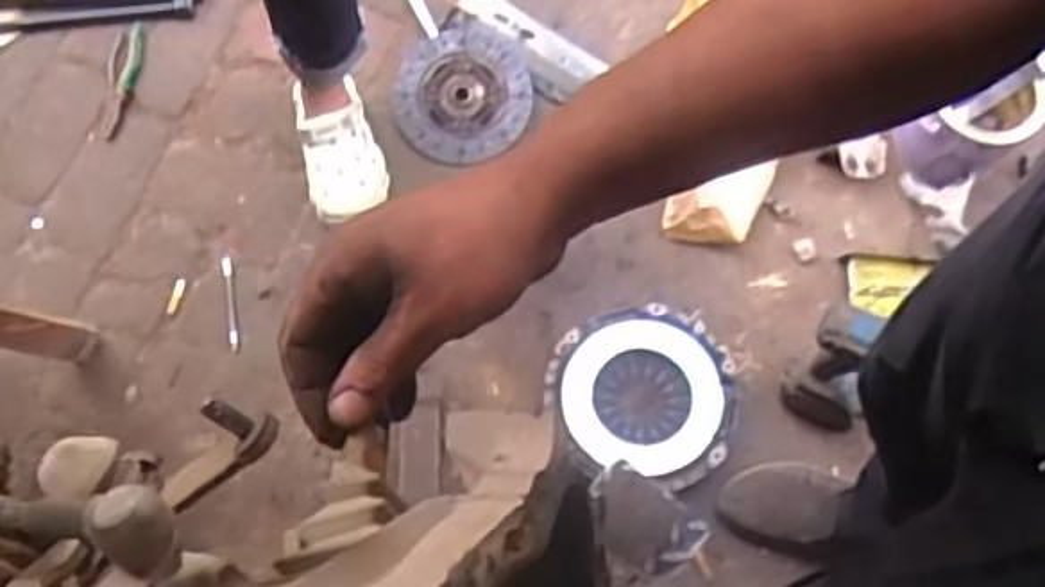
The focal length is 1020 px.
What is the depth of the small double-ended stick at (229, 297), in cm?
144.6
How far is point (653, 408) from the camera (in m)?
1.347
